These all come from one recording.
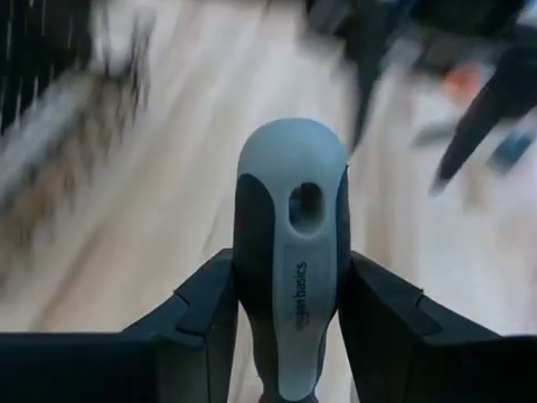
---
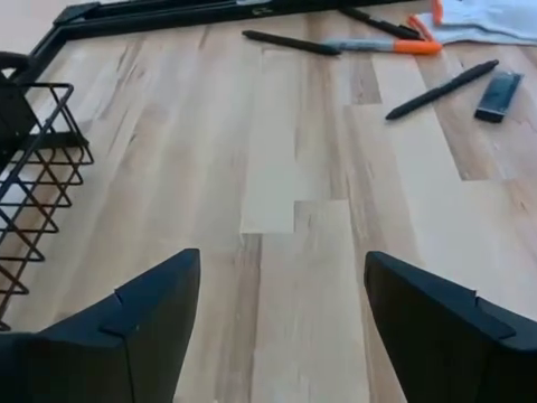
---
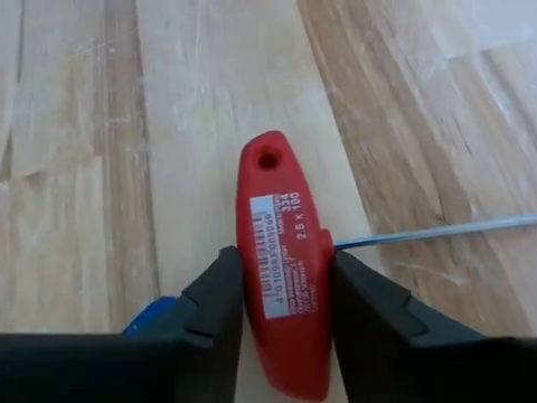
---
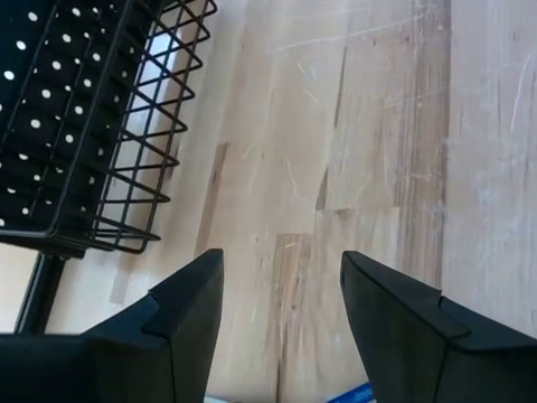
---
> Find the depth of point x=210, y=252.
4.1 in
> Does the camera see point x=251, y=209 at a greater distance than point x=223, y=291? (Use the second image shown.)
Yes
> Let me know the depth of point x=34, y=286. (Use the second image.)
10.8 in
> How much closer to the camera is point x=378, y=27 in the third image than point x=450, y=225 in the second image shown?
5.2 in
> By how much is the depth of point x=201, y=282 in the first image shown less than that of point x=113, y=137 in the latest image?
8.7 in
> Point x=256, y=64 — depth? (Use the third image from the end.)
17.4 in
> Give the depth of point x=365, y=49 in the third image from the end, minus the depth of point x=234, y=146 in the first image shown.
3.3 in
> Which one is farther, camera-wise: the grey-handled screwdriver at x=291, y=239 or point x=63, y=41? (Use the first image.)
Point x=63, y=41
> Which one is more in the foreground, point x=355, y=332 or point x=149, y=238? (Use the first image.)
Point x=355, y=332
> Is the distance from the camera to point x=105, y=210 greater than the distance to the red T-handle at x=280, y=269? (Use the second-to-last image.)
Yes
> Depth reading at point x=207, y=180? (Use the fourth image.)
10.0 in
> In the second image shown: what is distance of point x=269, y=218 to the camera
11.5 in
